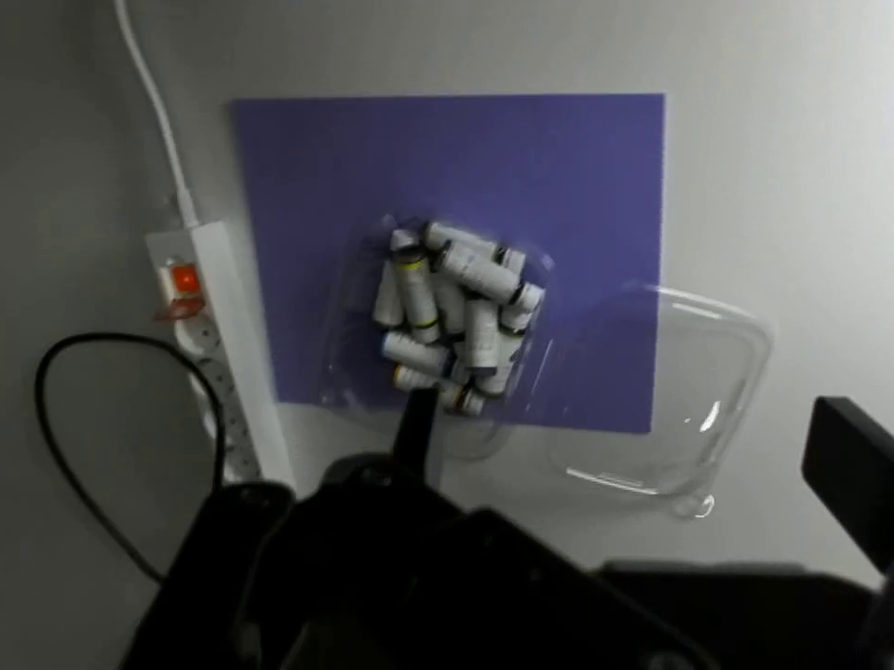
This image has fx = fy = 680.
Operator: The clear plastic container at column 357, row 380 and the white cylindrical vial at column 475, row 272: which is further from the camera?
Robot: Of the two, the clear plastic container at column 357, row 380 and the white cylindrical vial at column 475, row 272, the farther is the clear plastic container.
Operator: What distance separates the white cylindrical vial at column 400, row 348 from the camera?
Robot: The white cylindrical vial at column 400, row 348 sits 54.1 centimetres from the camera.
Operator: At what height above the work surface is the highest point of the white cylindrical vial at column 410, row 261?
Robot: The top of the white cylindrical vial at column 410, row 261 is 4.6 centimetres above the work surface.
